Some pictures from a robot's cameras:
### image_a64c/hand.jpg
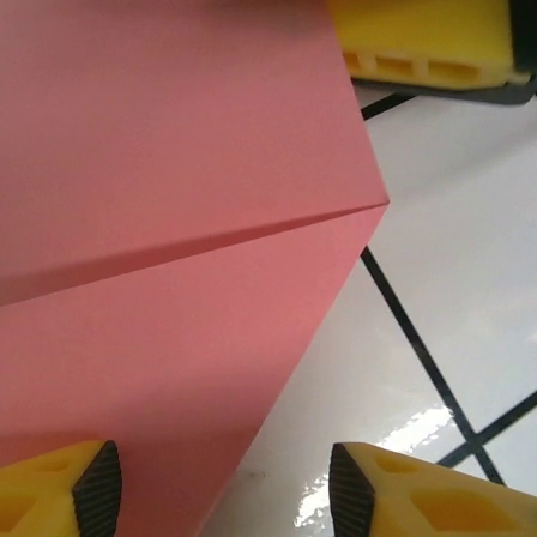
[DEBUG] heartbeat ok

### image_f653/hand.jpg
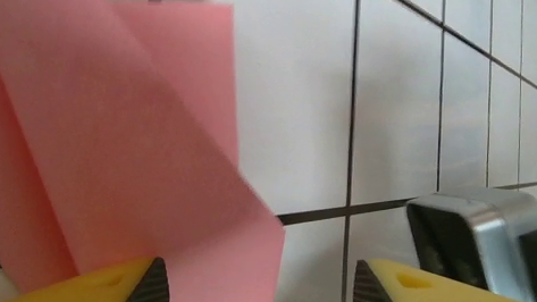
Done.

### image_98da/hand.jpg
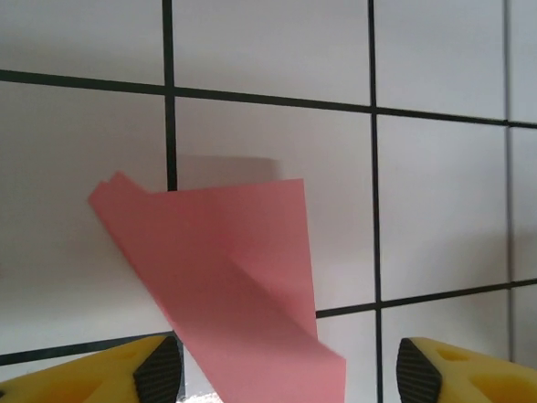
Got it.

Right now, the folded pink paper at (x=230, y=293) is 6 centimeters from the gripper tips.
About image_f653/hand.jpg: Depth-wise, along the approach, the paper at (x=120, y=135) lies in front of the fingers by 2 centimeters.
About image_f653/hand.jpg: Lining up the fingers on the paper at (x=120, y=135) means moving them 3 centimeters to the left and 2 centimeters up.
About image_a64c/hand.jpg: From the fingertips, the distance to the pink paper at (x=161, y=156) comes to 8 centimeters.
